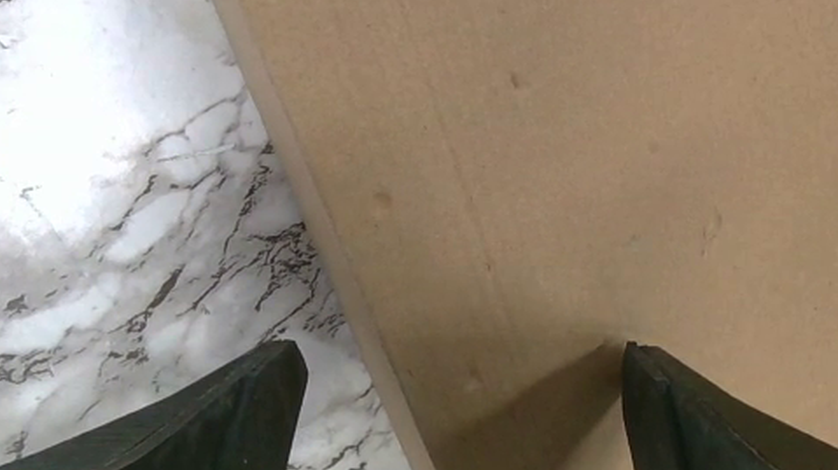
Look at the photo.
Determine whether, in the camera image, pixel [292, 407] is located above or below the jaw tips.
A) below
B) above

A

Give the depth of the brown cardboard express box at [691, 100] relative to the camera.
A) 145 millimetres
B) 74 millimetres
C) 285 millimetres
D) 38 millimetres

A

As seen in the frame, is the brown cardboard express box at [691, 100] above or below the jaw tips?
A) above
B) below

A

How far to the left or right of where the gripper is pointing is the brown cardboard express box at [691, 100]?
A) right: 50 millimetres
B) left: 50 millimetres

A

